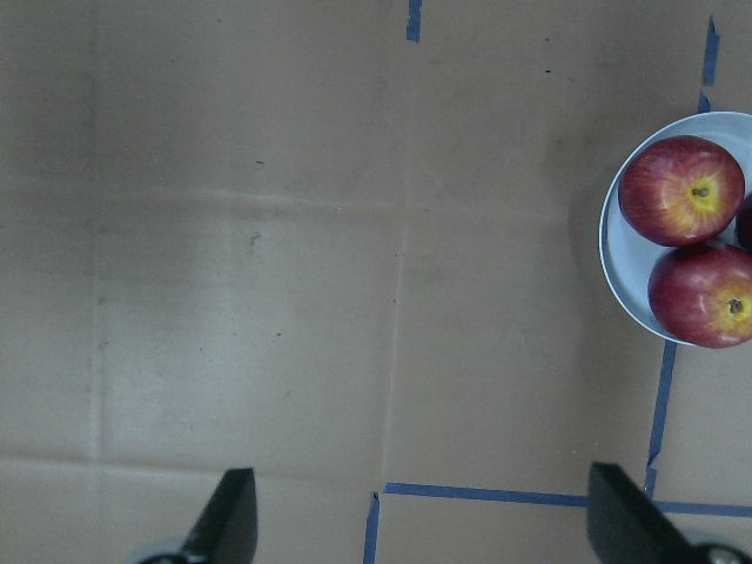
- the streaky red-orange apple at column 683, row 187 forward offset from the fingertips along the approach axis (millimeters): 221
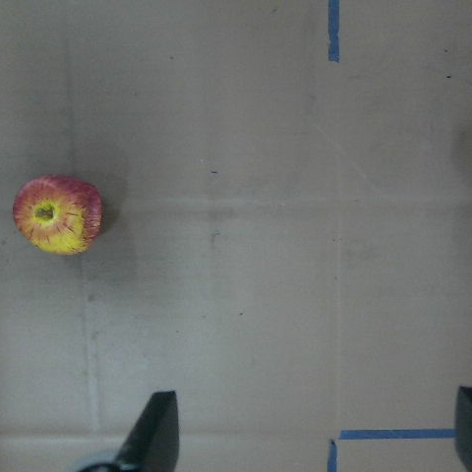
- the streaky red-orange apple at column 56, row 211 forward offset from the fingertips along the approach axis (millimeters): 222
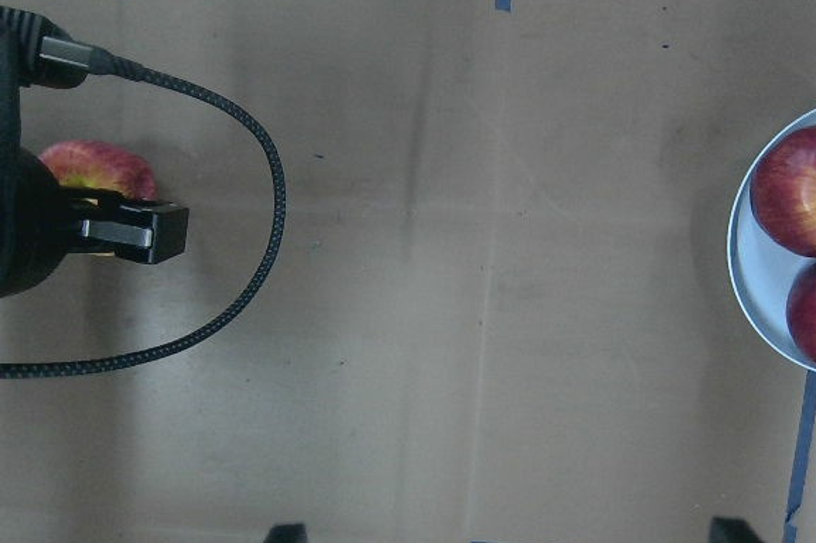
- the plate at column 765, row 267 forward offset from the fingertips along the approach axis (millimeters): 283
